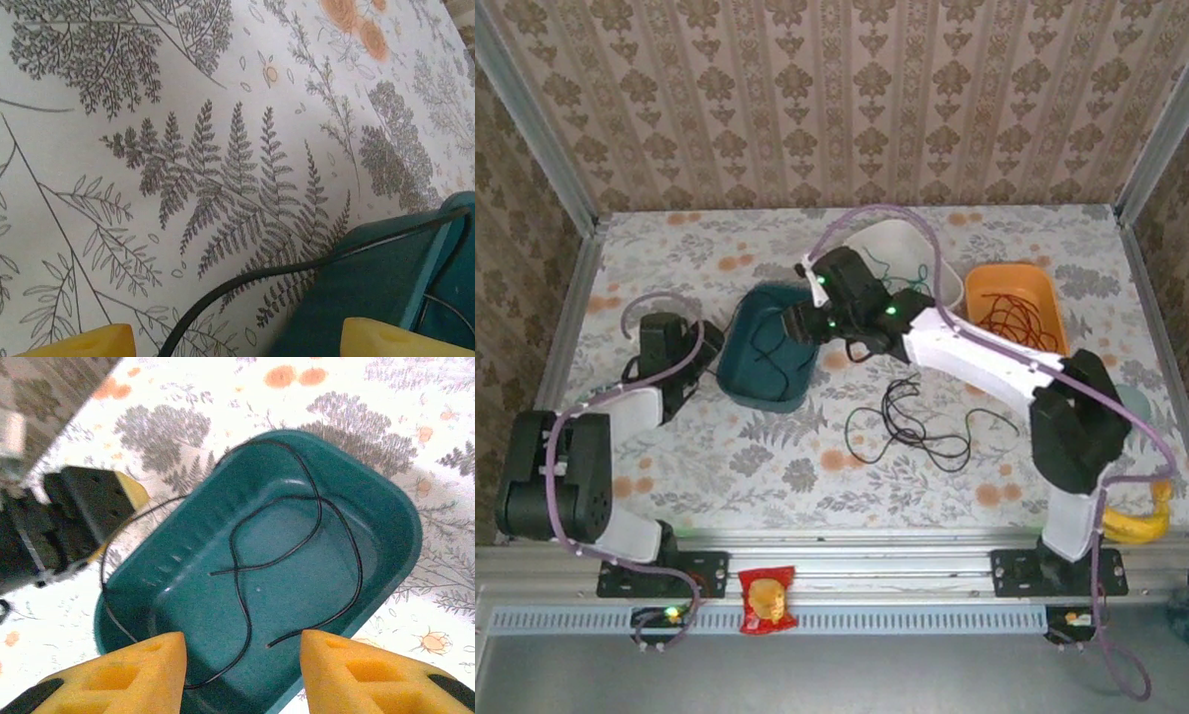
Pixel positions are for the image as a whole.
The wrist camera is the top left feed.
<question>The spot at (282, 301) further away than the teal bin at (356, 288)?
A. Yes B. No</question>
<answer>A.</answer>
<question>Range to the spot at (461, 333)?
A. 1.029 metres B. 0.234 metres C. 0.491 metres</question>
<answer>B.</answer>
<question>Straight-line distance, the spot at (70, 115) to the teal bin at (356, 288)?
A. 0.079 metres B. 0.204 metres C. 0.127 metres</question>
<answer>C.</answer>
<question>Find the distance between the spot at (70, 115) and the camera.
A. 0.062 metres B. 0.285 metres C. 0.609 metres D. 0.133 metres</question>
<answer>D.</answer>
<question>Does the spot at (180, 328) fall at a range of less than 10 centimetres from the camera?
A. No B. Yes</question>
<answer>A.</answer>
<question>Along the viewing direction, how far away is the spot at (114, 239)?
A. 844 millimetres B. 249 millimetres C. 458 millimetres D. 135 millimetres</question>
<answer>D.</answer>
